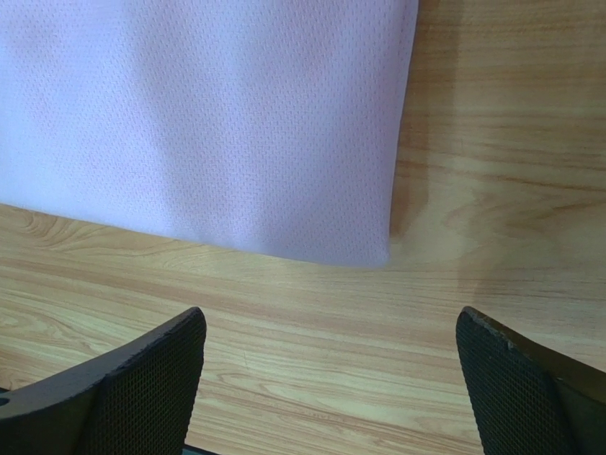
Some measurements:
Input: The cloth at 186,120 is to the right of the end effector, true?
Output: No
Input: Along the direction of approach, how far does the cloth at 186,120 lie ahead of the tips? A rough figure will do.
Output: 3 centimeters
